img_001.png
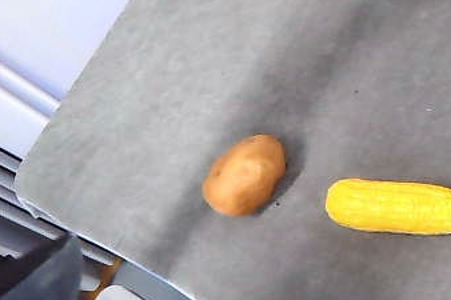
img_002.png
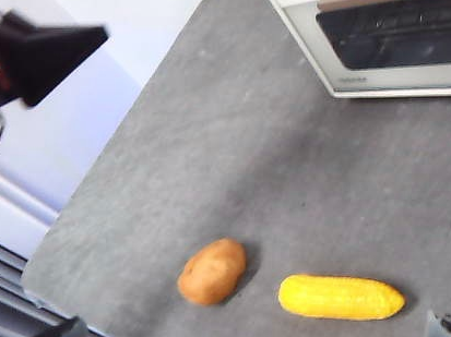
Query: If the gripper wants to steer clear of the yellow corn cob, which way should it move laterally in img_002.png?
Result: Left.
